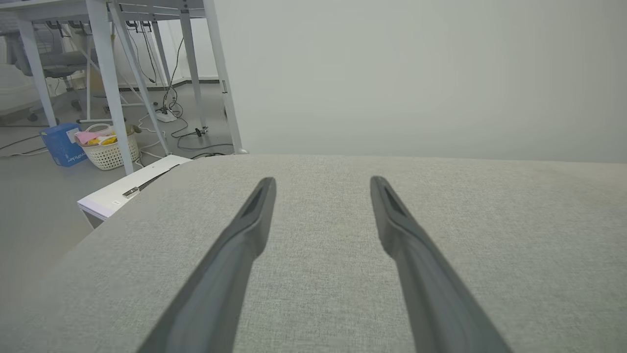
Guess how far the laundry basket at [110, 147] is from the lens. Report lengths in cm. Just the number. 118.0
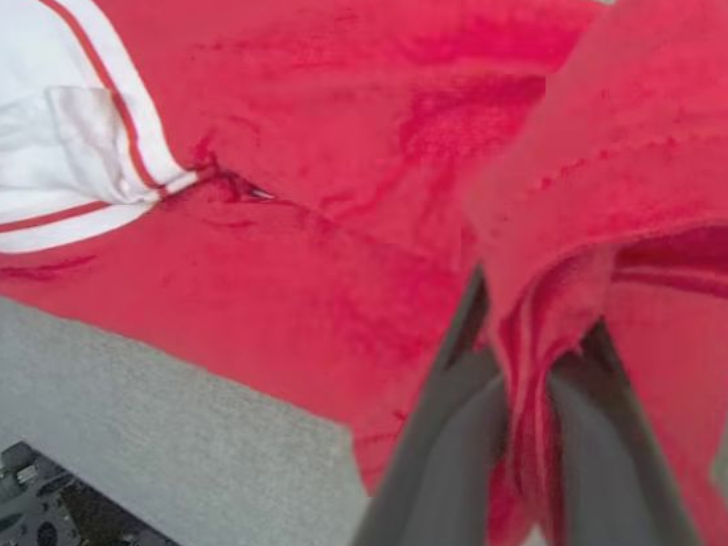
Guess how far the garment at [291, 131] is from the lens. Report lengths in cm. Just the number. 21.7
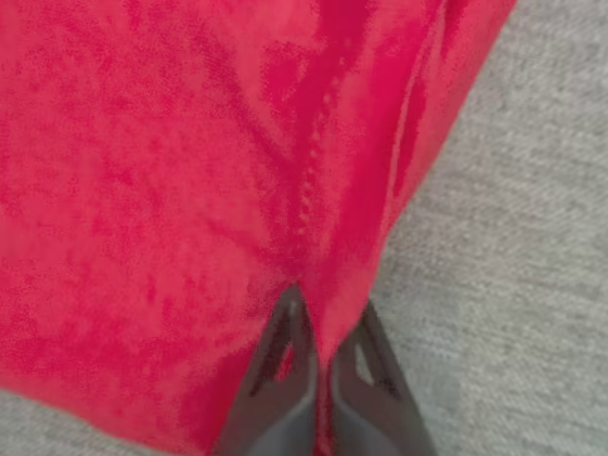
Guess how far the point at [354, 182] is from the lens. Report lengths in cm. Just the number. 9.4
